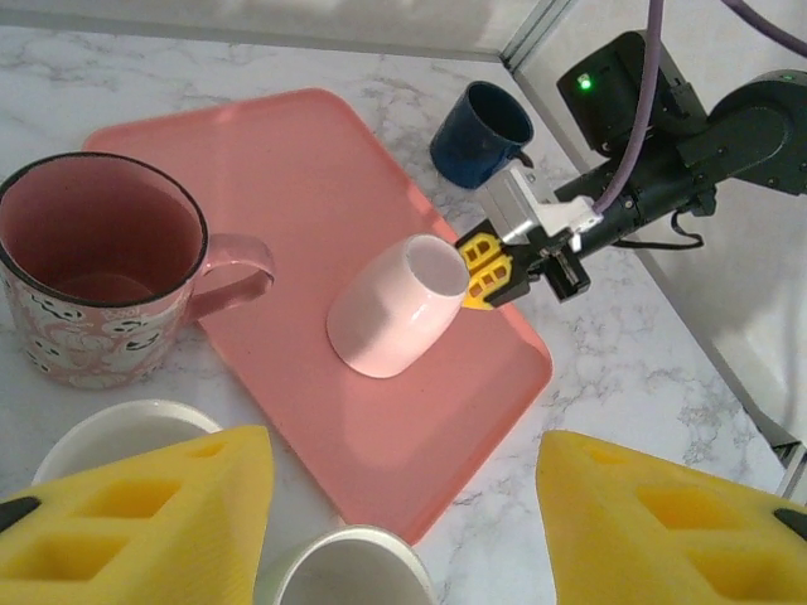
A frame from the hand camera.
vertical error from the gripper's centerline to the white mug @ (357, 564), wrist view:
Down: 18 cm.
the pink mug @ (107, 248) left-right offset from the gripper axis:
Left: 18 cm.
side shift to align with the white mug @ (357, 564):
Left: 3 cm.
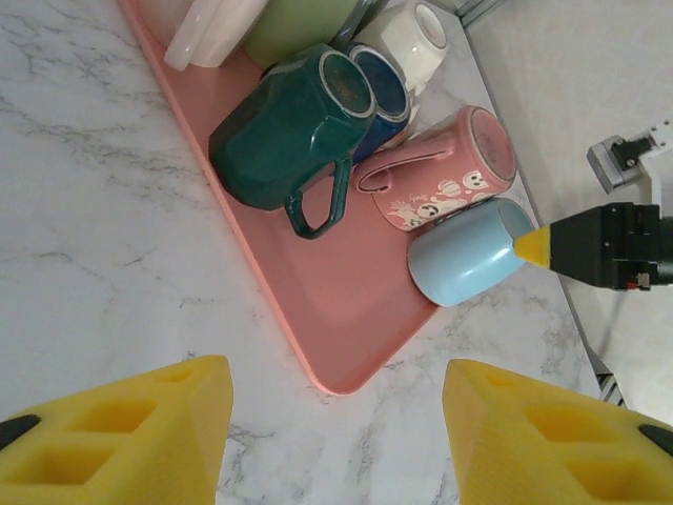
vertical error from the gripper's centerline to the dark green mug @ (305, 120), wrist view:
Up: 2 cm.
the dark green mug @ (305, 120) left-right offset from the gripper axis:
Left: 2 cm.
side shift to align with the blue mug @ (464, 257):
Right: 11 cm.
